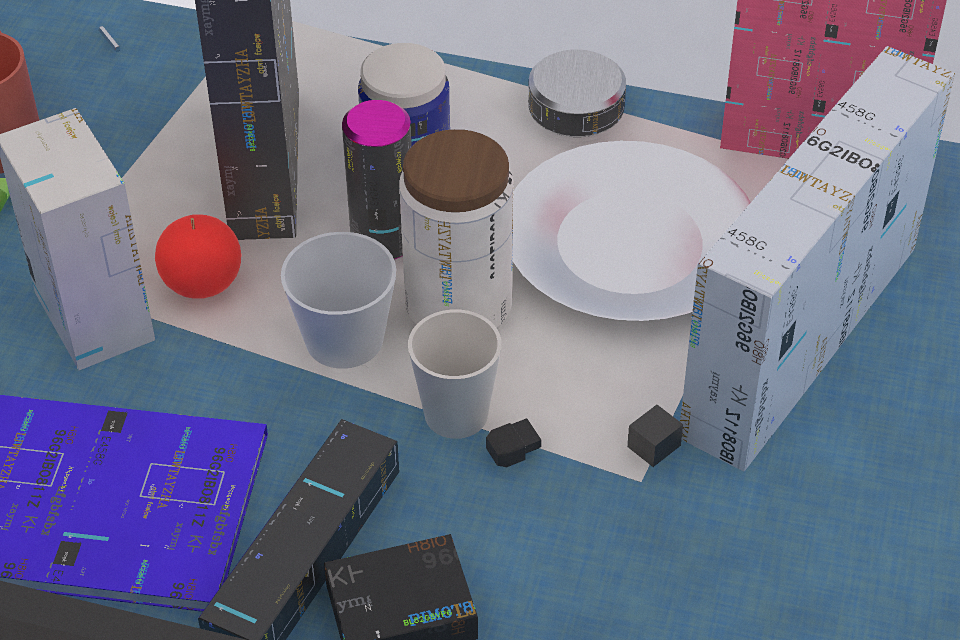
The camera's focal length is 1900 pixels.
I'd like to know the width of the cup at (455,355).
About 6 cm.

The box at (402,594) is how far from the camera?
About 129 cm.

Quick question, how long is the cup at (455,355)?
About 9 cm.

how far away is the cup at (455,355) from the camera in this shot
About 143 cm.

